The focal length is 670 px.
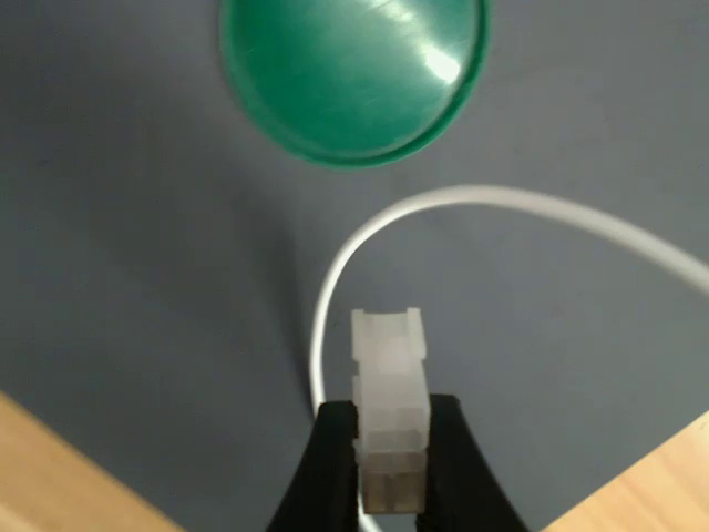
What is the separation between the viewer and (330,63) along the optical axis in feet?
0.74

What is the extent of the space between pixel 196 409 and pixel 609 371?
0.553 ft

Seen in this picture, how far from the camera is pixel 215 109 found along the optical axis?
0.23 metres

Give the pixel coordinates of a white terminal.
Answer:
[388, 382]

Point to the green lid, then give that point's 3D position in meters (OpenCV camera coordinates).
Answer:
(355, 72), at (0.000, -0.065, 0.227)

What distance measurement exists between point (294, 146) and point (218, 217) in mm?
38

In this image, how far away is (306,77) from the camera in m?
0.23

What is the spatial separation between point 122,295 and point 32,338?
3.9 cm

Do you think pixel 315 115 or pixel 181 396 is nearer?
pixel 315 115

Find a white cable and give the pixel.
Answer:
(500, 204)

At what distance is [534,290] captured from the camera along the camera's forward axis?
26.2 centimetres

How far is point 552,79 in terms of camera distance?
0.764 feet

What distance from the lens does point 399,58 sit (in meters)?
0.23

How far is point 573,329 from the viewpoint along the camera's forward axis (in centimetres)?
26.9

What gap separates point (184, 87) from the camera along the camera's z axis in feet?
0.74

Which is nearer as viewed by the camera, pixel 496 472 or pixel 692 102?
pixel 692 102

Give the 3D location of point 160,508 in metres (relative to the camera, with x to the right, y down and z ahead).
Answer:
(-0.083, 0.103, 0.289)

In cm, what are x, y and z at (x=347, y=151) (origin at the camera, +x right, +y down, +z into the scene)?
(-0.3, -4.0, 23.6)

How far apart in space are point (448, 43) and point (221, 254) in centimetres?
10.9
